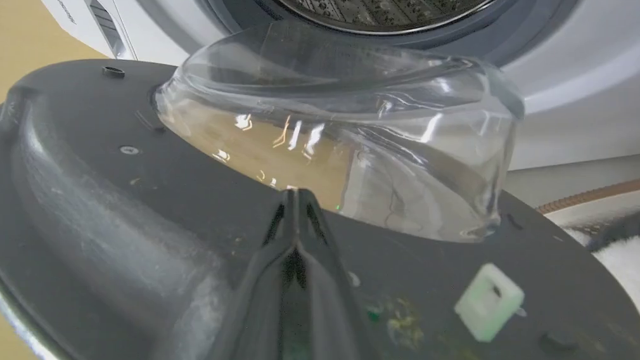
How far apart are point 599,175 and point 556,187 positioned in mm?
67

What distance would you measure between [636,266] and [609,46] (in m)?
0.23

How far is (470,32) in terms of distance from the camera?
33.5 cm

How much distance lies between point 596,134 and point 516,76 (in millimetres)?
168

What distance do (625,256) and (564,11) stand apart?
26.4cm

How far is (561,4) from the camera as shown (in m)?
0.25

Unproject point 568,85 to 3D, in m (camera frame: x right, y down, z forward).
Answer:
(0.251, -0.096, 0.329)

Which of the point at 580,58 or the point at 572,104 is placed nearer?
the point at 580,58

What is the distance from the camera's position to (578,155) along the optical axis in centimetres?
48.5

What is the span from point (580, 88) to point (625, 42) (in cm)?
6.9

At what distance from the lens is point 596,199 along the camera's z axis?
372mm

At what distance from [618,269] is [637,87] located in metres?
0.19

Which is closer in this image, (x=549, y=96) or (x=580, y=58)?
(x=580, y=58)

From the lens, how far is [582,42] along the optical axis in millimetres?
278

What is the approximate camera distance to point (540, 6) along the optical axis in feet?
0.83

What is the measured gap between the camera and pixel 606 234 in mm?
370

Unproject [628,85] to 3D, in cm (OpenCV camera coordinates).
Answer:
(28.8, -8.8, 30.3)

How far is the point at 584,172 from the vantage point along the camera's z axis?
0.51 meters

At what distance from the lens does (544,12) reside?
0.847ft

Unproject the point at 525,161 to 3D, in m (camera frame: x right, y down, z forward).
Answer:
(0.343, -0.031, 0.546)
